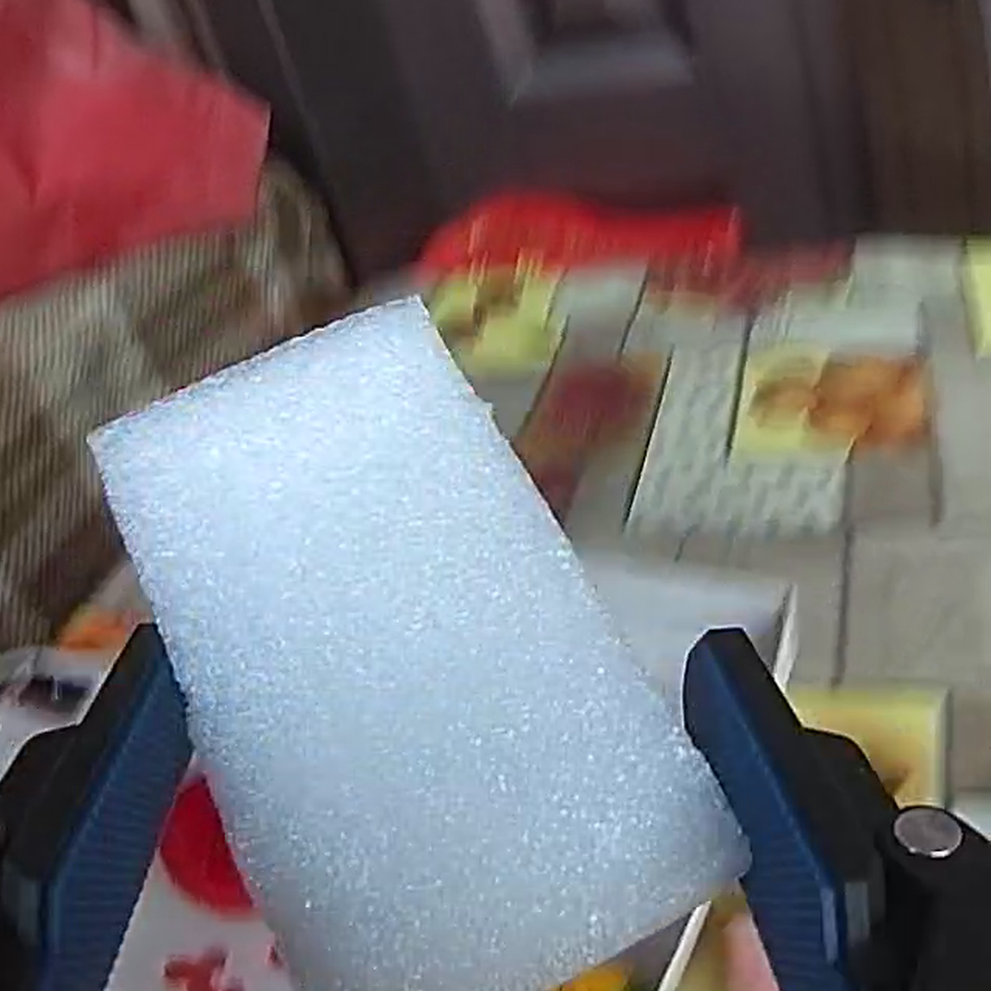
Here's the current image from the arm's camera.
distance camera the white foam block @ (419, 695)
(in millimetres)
99 mm

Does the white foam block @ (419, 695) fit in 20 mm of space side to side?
nope

